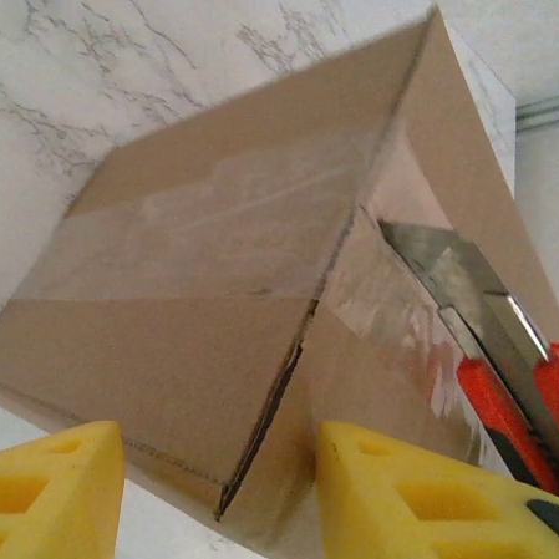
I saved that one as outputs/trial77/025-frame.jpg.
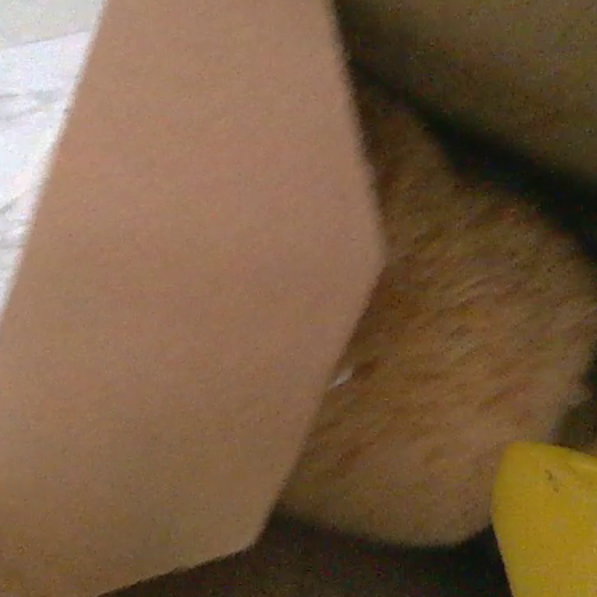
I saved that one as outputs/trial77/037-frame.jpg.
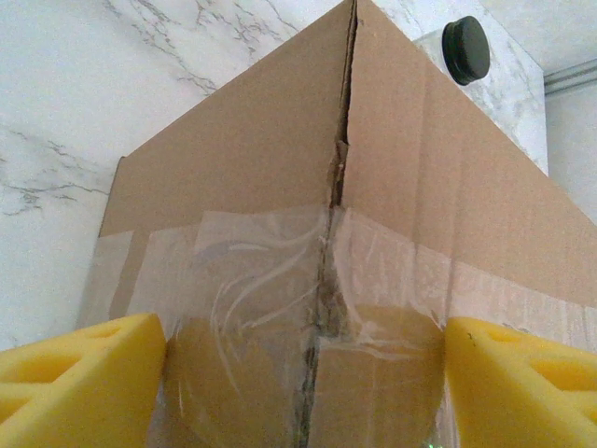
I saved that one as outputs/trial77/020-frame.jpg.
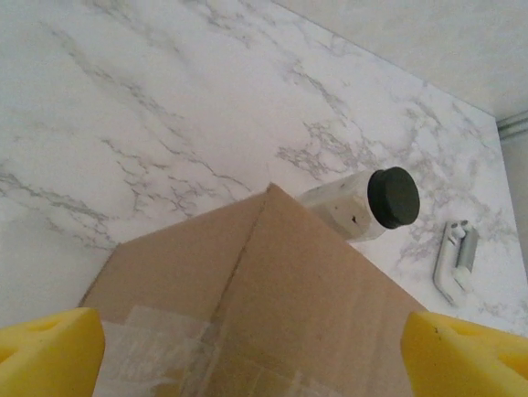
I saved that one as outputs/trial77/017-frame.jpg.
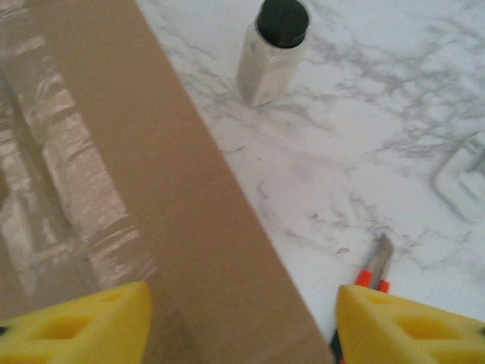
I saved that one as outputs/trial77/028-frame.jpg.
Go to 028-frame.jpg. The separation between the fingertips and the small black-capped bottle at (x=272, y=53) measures 21.3 centimetres.
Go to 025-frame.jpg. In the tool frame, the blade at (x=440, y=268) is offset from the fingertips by 4.9 centimetres right, 2.5 centimetres up and 3.0 centimetres forward.
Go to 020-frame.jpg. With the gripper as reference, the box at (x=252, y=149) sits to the left.
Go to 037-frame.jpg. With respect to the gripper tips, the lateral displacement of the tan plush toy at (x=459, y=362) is 5.1 centimetres right.
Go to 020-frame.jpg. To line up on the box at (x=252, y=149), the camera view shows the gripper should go up.
